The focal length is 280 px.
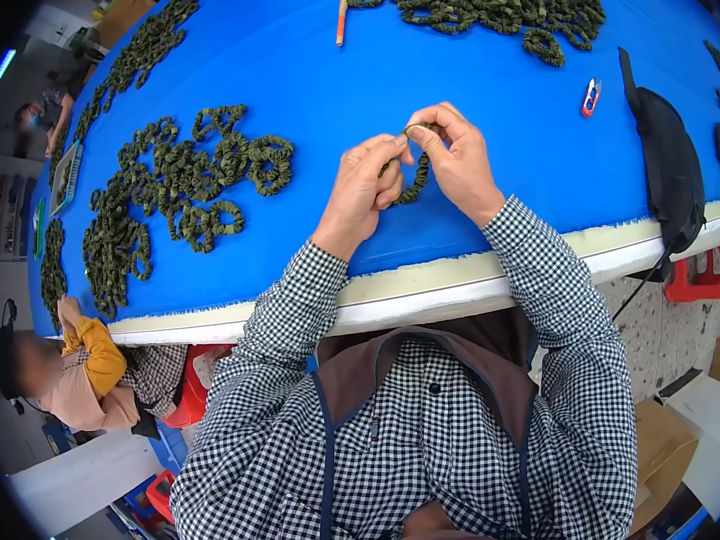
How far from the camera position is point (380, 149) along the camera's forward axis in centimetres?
23.6

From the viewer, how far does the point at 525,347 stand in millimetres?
424

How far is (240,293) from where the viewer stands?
0.414 meters

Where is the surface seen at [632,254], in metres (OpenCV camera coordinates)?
(0.374, -0.019, 0.240)

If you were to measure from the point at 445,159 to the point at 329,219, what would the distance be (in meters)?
0.123

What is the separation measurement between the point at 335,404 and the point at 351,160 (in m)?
0.230

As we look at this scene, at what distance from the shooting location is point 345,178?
25.1cm

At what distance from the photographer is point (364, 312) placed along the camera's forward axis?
34.7 centimetres

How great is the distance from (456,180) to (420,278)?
136 mm

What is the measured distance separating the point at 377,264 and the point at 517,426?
0.798ft

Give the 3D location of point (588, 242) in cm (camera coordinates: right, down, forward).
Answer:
(29.6, -3.4, 26.7)

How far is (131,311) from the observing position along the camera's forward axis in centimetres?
49.4

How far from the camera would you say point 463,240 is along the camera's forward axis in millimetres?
319

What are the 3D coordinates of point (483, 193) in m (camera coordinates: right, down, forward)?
(0.114, -0.071, 0.232)

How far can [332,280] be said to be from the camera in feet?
0.984

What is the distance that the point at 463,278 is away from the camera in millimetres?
318

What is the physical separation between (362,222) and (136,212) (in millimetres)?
549

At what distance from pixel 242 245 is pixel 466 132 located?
1.149 feet
